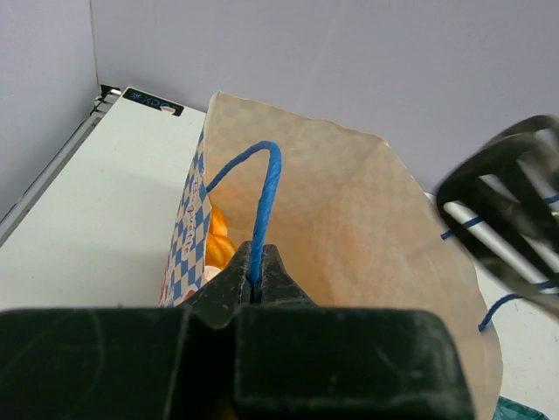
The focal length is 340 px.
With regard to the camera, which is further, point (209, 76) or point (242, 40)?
point (209, 76)

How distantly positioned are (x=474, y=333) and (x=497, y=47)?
49.5 centimetres

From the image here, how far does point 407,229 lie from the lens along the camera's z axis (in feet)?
0.996

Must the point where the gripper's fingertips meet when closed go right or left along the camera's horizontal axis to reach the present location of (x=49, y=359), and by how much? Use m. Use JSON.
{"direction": "left", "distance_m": 0.016}

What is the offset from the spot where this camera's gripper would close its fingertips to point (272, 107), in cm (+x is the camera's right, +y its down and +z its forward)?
(0.5, -10.4, 13.3)

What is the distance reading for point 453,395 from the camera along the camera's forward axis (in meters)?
0.030

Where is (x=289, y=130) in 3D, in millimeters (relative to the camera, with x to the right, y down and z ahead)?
(15, -72, 302)

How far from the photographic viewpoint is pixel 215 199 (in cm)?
38.1

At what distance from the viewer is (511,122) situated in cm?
61.6

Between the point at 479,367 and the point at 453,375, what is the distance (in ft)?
0.781

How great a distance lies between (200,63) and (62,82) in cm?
22.6

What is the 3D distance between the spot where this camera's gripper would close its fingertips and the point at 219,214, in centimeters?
24.2

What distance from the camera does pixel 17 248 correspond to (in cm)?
42.1

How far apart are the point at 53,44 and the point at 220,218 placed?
0.369 metres

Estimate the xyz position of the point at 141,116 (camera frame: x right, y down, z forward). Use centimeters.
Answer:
(-24.1, -17.6, 62.4)

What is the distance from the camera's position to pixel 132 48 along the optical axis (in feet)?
1.981

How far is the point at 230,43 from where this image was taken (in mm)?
579

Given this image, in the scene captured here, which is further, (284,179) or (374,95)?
(374,95)

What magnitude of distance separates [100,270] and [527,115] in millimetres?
734

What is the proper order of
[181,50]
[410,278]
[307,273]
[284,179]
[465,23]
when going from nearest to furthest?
[410,278] → [284,179] → [307,273] → [465,23] → [181,50]

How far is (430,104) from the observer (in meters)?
0.613

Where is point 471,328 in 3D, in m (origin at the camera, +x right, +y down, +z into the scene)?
(0.139, 0.081, 0.238)

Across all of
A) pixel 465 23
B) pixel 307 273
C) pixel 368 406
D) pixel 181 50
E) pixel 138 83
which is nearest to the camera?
pixel 368 406

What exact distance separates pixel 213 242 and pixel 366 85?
42.7 cm

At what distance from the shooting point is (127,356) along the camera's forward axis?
32 millimetres

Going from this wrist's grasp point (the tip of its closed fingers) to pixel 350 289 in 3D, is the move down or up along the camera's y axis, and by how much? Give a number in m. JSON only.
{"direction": "down", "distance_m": 0.064}

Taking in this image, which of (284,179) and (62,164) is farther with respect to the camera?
(62,164)
